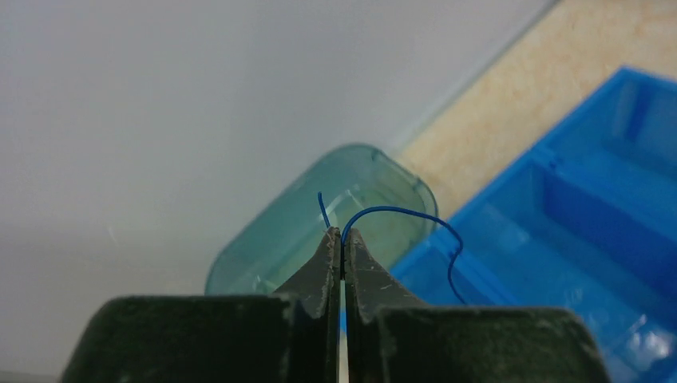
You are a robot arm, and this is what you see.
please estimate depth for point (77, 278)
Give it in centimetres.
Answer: 46.2 centimetres
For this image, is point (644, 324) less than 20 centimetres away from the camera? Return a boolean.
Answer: false
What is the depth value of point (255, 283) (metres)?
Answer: 0.610 metres
